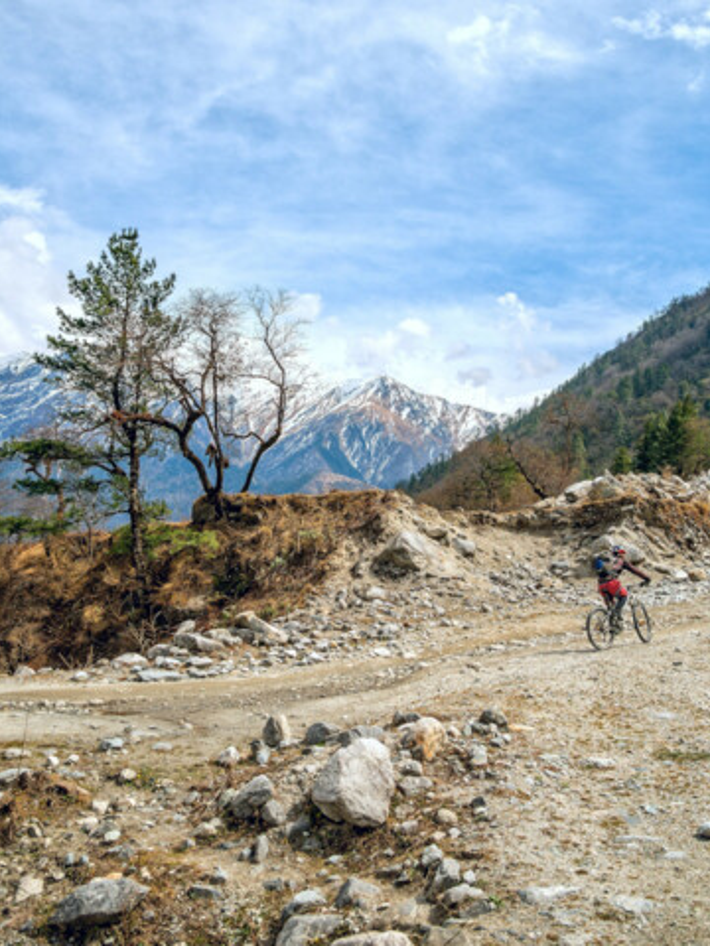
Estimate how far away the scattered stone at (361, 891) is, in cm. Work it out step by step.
Endpoints: (337, 893), (382, 893)
Actual span ≈ 32.0 cm
Span in the image = 382 − 337 = 45 px
Focal length ≈ 620 px
Depth = focal length × actual span / span in the image = 620 × 32.0 / 45 = 440.9 cm
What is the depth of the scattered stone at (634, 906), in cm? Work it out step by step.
Endpoints: (610, 901), (652, 909)
Actual span ≈ 28.2 cm
Span in the image = √((652 − 610)² + (909 − 901)²) = 43 px
Depth = focal length × actual span / span in the image = 620 × 28.2 / 43 = 406.6 cm
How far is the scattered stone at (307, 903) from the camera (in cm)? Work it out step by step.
Endpoints: (281, 910), (326, 899)
Actual span ≈ 32.9 cm
Span in the image = √((326 − 281)² + (910 − 899)²) = 46 px
Depth = focal length × actual span / span in the image = 620 × 32.9 / 46 = 443.4 cm
